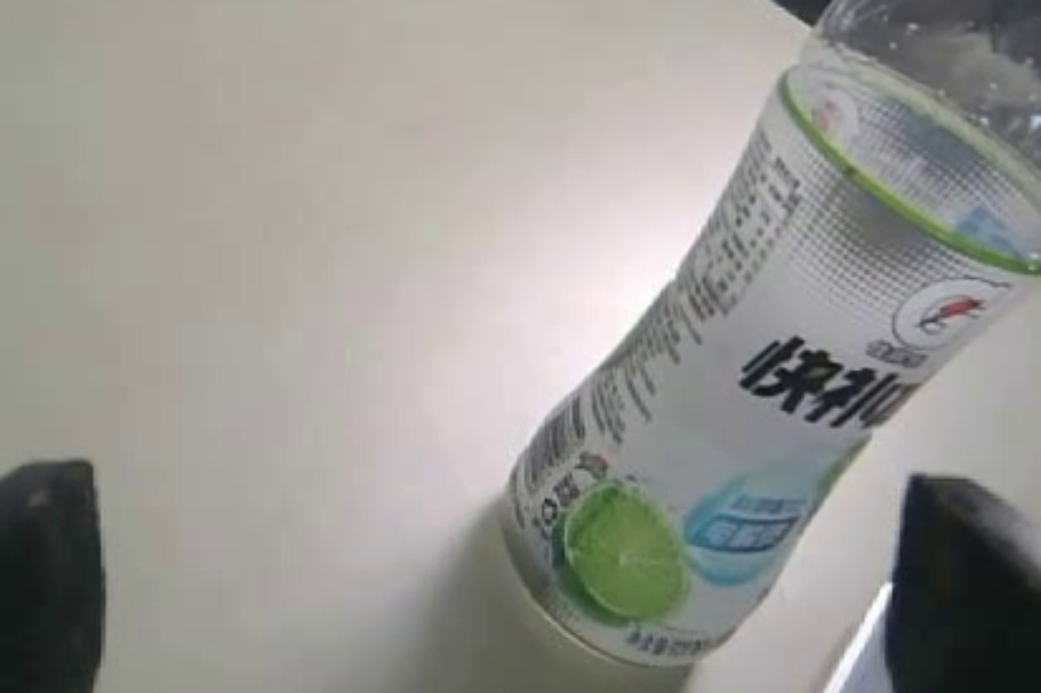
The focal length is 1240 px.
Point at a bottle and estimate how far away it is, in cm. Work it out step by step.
Location: (984, 89)
Endpoints: (764, 113), (1012, 304)
Span in pixels = sqrt((1012 - 764)^2 + (304 - 113)^2) = 313 px
Real span: about 6.2 cm
Depth = focal length * real span / span in pixels = 1240 * 6.2 / 313 = 24.6 cm
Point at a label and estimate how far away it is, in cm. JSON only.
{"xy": [669, 485], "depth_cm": 28.3}
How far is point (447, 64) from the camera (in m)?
0.527
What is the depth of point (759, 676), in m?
0.327
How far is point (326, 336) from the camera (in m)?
0.348
